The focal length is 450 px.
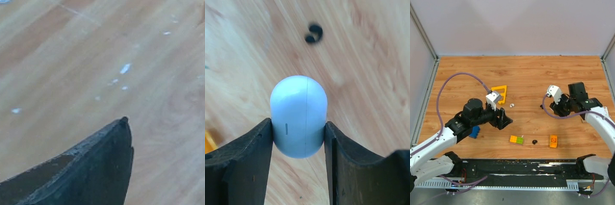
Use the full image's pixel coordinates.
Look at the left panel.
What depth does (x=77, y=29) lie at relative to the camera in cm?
30.9

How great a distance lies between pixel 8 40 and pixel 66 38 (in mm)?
34

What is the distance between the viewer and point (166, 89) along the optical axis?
30.5cm

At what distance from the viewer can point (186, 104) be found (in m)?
0.304

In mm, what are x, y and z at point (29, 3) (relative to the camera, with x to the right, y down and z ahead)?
(-44, -63, 310)

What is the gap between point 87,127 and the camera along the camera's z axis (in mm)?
297

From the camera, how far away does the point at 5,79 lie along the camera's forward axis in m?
0.300

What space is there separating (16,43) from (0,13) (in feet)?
0.071

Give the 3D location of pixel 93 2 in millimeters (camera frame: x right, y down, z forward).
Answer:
(-5, -67, 313)

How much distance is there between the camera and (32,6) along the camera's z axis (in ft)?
1.017

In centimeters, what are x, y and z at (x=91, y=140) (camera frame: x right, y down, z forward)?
(-0.2, 1.0, 13.0)

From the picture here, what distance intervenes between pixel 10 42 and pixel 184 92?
0.113 metres

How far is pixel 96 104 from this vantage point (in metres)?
0.300

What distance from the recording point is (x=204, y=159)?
11.71 inches

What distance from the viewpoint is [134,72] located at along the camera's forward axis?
1.003 ft
